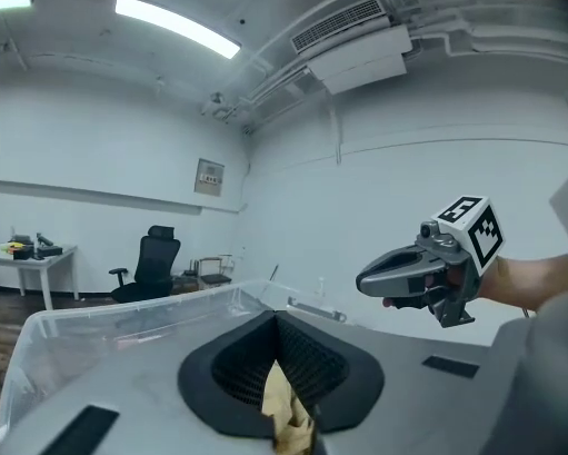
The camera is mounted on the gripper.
- Estimate depth: pixel [319, 236].
(A) 6.3 feet (B) 13.1 feet (C) 3.0 feet (D) 27.4 feet
- A
- Pixel [394, 273] is how far from the camera?
(A) 1.0 feet (B) 0.6 feet (C) 0.4 feet (D) 1.7 feet
- B
- What's the distance between pixel [319, 236] and pixel [158, 293]?
(A) 3.9 feet (B) 2.4 feet (C) 6.3 feet
- C
- Quick one: depth of pixel [395, 120]?
(A) 2.0 feet (B) 7.0 feet (C) 3.0 feet (D) 4.6 feet
- D
- For this image, determine the depth of pixel [116, 197].
(A) 3.3 feet (B) 8.8 feet (C) 5.4 feet (D) 14.5 feet
- C
